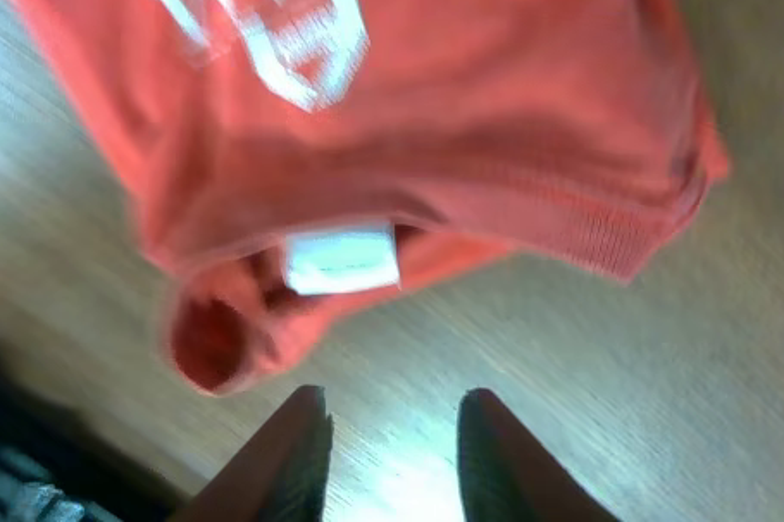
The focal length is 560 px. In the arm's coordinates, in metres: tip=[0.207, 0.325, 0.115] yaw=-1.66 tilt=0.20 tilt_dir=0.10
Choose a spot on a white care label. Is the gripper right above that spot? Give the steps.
White care label: at (340, 261)
Spot straight below the gripper: (402, 270)
Error right in the picture ≈ -0.018 m
Error up in the picture ≈ 0.003 m
Picture right, in the arm's axes = (cos(yaw), sin(yaw)) = (cos(-1.66), sin(-1.66)) = (-0.089, -0.996)
Picture up, in the arm's axes = (-sin(yaw), cos(yaw)) = (0.996, -0.089)
Move = error right × picture right + error up × picture up = -0.018 × (-0.089, -0.996) + 0.003 × (0.996, -0.089) = (0.005, 0.018) m
New position = tip + move = (0.207, 0.325) + (0.005, 0.018) = (0.212, 0.343) m
Distance to move = √(0.005² + 0.018²) = 0.019 m
Lined up (within 0.02 m)? 0.019 < 0.02, so yes
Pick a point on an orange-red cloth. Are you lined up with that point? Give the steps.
Orange-red cloth: at (340, 64)
Spot straight below the gripper: (402, 270)
Error right in the picture ≈ -0.018 m
Error up in the picture ≈ 0.060 m
Picture right, in the arm's axes = (cos(yaw), sin(yaw)) = (cos(-1.66), sin(-1.66)) = (-0.089, -0.996)
Picture up, in the arm's axes = (-sin(yaw), cos(yaw)) = (0.996, -0.089)
Move = error right × picture right + error up × picture up = -0.018 × (-0.089, -0.996) + 0.060 × (0.996, -0.089) = (0.061, 0.013) m
New position = tip + move = (0.207, 0.325) + (0.061, 0.013) = (0.268, 0.338) m
Distance to move = √(0.061² + 0.013²) = 0.062 m
Lined up (within 0.02 m)? 0.062 ≥ 0.02, so no
